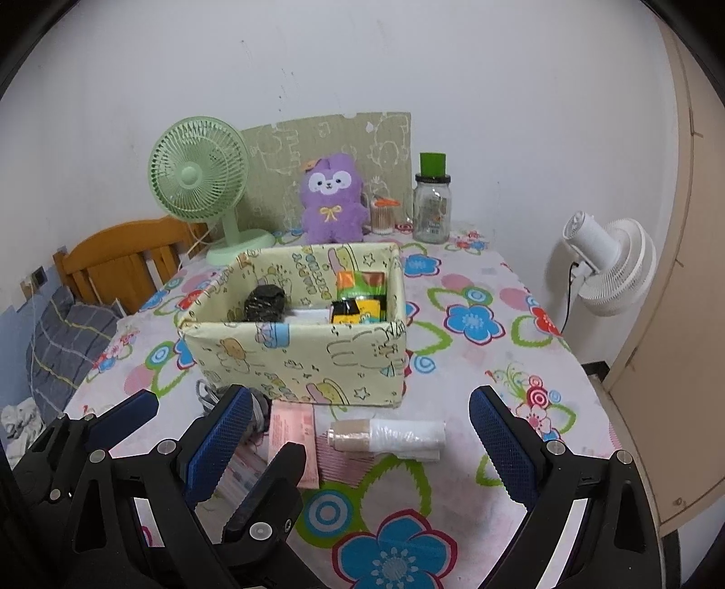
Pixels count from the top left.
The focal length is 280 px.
> Depth reading at pixel (324,228)? Measure in cm. Just the number.
54.3
> Depth reading at the yellow cartoon-print box at (295,358)? Measure in cm. Just the number.
21.1
> Depth reading at the purple plush at (333,200)? Measure in cm. Just the number.
53.4
> Depth reading at the pink packet at (292,431)? Measure in cm. Just the number.
21.6
